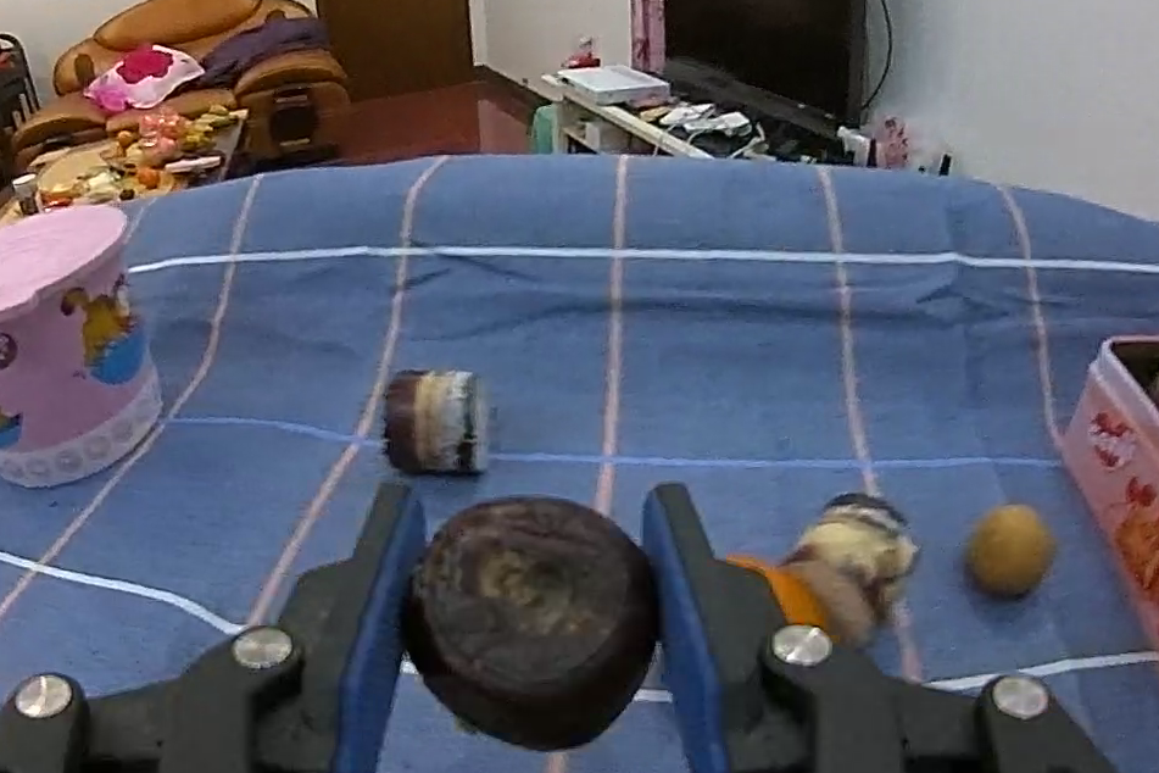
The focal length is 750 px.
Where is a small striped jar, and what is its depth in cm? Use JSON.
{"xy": [439, 421], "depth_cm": 23.5}
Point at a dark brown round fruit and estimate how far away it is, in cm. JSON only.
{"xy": [534, 619], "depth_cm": 9.5}
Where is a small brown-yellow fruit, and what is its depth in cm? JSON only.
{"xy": [1012, 549], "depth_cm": 17.4}
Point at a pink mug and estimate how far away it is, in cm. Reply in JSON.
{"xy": [34, 363], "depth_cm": 22.3}
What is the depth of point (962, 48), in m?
1.233
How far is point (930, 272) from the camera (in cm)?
27.1
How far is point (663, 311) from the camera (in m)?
0.287
